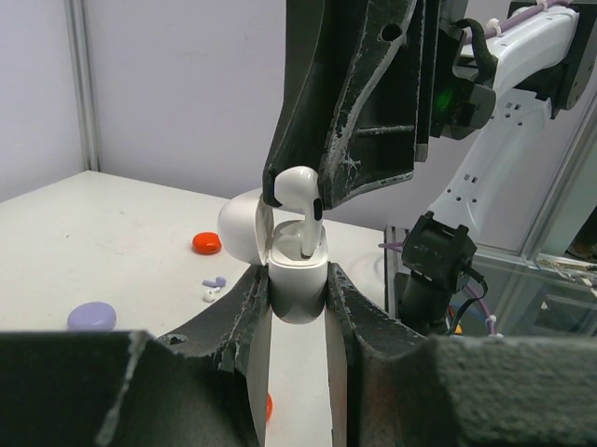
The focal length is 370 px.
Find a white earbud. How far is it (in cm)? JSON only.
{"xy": [295, 185], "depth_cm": 12.2}
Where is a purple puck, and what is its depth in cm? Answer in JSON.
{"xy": [96, 316], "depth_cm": 41.5}
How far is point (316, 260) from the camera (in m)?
0.120
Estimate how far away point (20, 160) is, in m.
0.706
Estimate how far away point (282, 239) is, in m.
0.129
